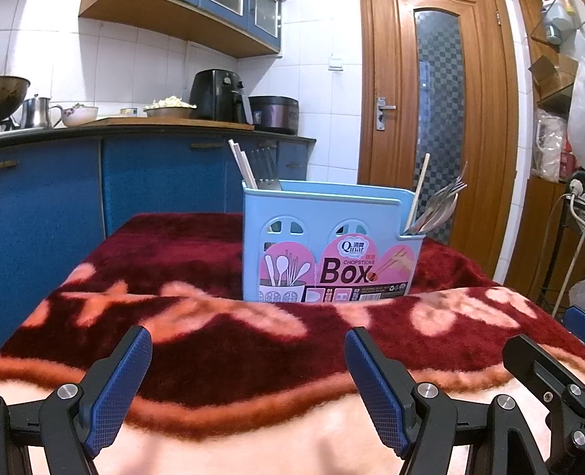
In the comparison between the surface at 479,262 and the light blue chopstick box at 330,243, the closer to the camera is the light blue chopstick box at 330,243.
The distance between the camera and the surface at 337,370 comes out to 0.19 metres.
Looking at the surface at 370,143 and the surface at 228,173, what sits nearer the lens is the surface at 228,173.
The surface at 396,280 sits 0.30 metres from the camera.
The distance between the lens and the surface at 166,156 is 0.72 metres.
The picture puts the surface at 222,208 at a depth of 1.01 metres.
